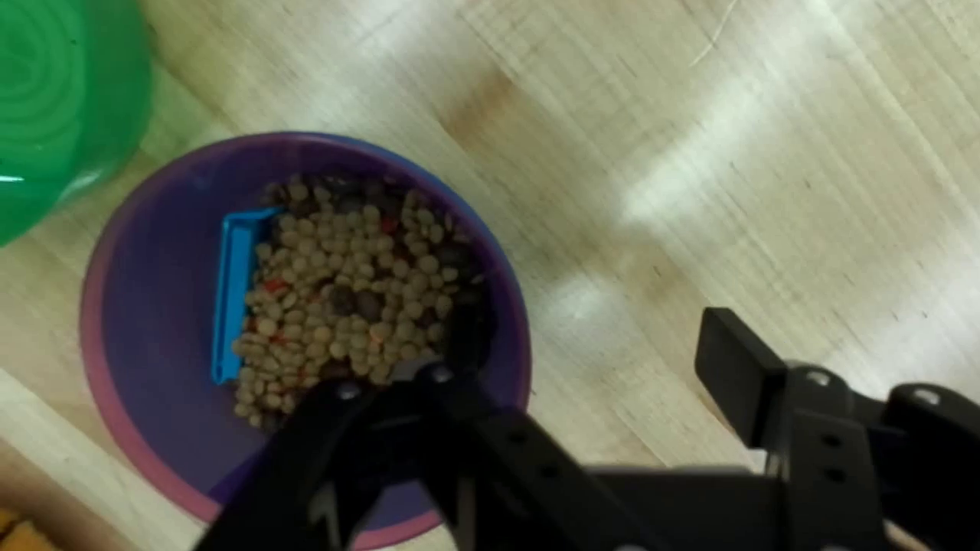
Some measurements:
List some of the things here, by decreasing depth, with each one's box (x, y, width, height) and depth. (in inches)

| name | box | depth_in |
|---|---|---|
| green plastic cup | [0, 0, 151, 246] | 7.0 |
| purple bowl | [80, 132, 451, 417] | 6.6 |

